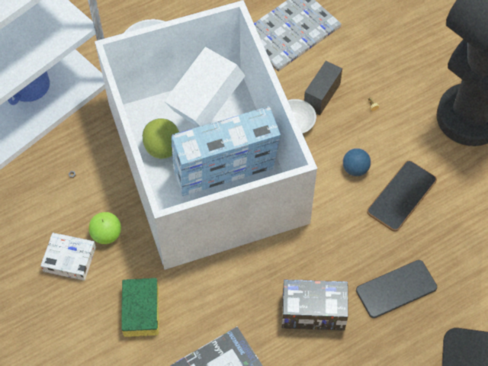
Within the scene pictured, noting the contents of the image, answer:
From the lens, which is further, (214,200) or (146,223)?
(146,223)

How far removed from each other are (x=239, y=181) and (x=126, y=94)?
0.302 m

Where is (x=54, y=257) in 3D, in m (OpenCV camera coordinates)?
(-0.361, 0.142, 1.894)

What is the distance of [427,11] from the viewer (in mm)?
2208

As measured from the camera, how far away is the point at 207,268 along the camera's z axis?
1912 mm

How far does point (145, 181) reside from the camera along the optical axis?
1753mm

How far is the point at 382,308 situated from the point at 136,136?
2.018 feet

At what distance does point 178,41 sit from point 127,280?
48.3 cm

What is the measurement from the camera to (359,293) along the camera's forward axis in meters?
1.877

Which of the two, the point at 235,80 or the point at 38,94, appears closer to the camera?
the point at 235,80

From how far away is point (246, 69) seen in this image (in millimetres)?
2060

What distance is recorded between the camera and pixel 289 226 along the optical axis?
1934mm

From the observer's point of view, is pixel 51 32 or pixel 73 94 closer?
pixel 51 32

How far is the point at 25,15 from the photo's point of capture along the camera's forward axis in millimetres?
1955

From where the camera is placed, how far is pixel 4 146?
6.646 feet

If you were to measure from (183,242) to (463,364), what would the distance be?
1.829 feet

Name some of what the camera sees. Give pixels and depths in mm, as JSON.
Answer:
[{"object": "sponge", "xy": [139, 307], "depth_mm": 1835}]

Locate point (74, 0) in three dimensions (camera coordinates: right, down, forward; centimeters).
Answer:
(-38.0, -40.9, 222.8)
